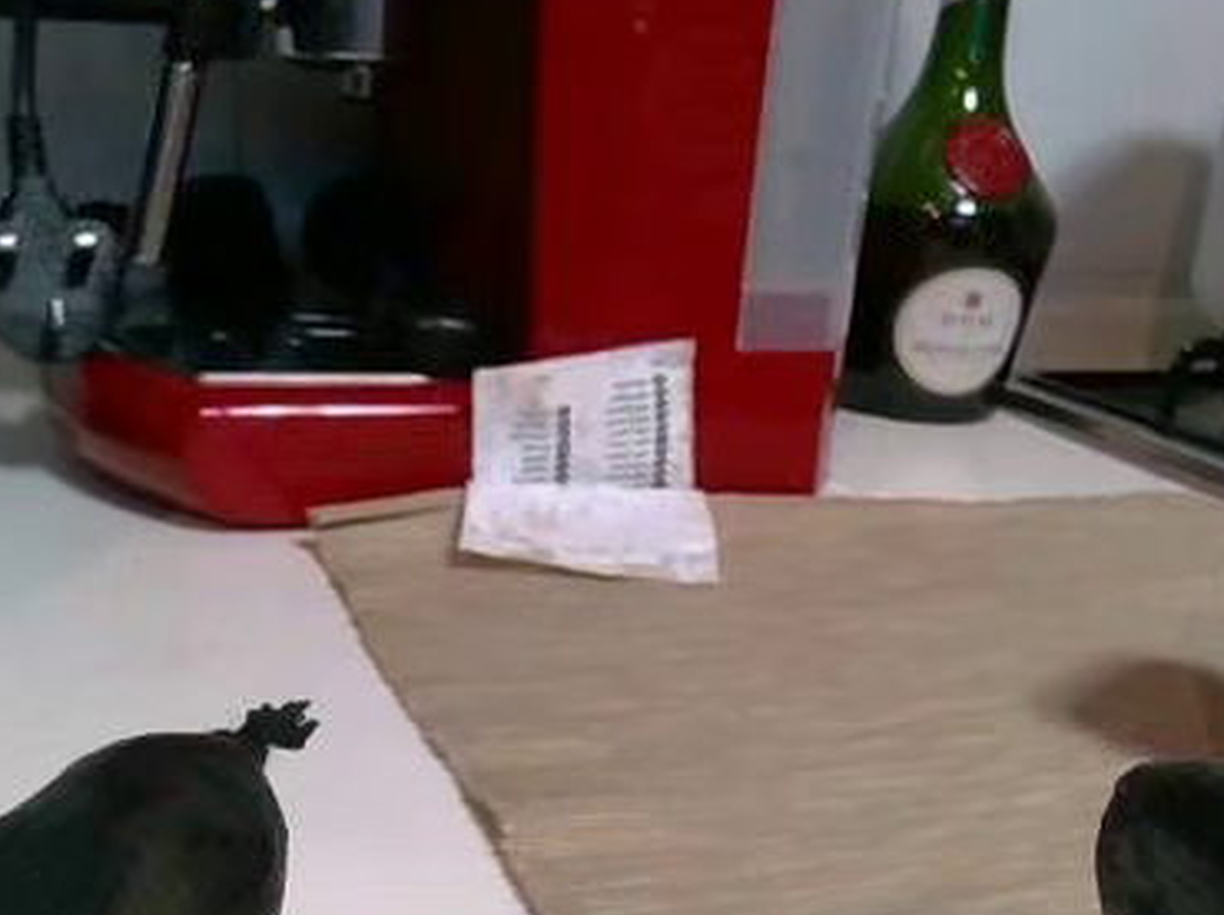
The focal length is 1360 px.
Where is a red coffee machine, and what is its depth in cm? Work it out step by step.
Location: (618, 71)
Edge pixels: (137, 200), (860, 200)
Span in the image = 860 - 137 = 723 px
Real span ≈ 21.7 cm
Distance = focal length · real span / span in the image = 1360 · 21.7 / 723 = 40.8 cm
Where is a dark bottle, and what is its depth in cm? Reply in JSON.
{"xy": [956, 207], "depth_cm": 54.9}
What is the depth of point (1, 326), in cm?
38.5
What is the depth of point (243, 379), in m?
0.39
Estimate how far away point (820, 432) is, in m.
0.44
